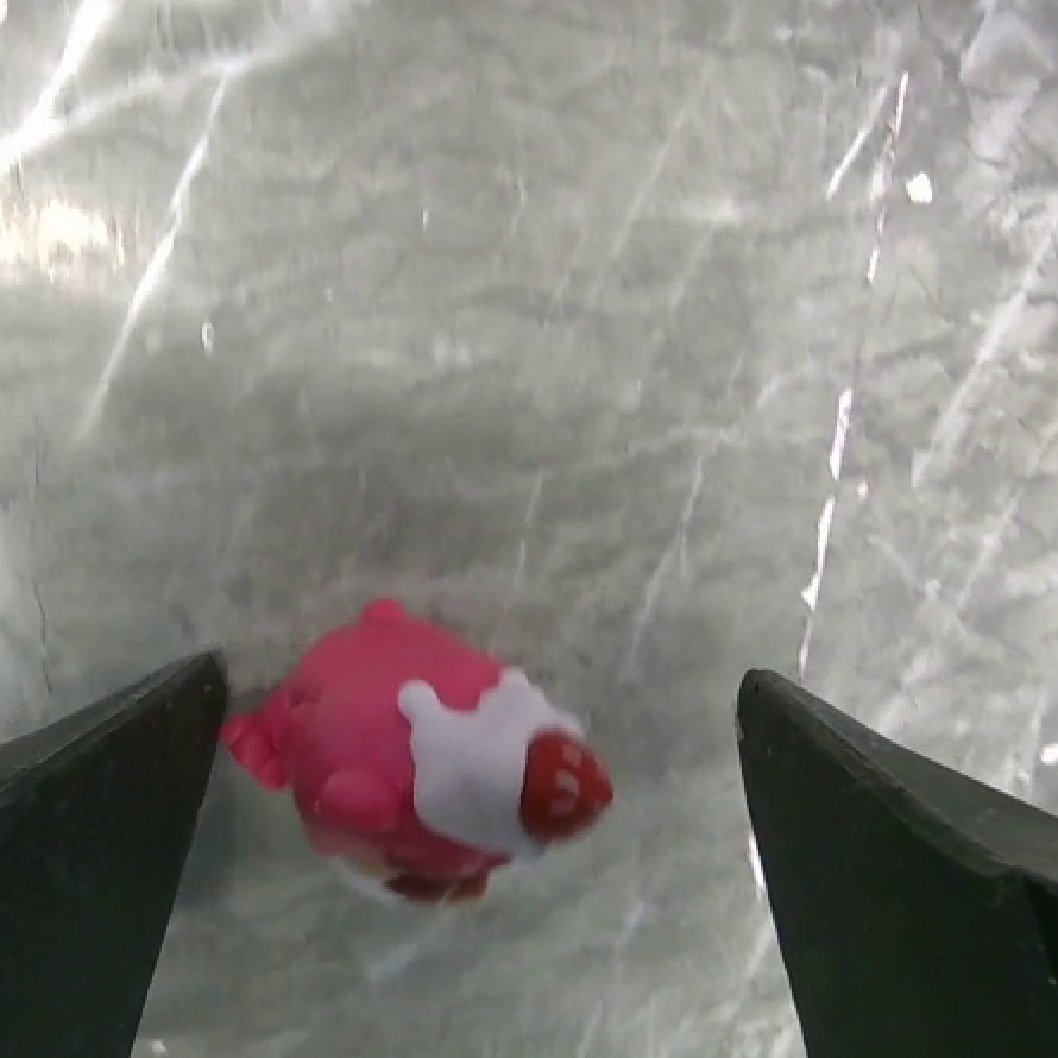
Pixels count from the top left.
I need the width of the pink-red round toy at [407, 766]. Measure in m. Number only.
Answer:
0.034
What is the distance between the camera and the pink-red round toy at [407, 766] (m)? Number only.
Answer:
0.112
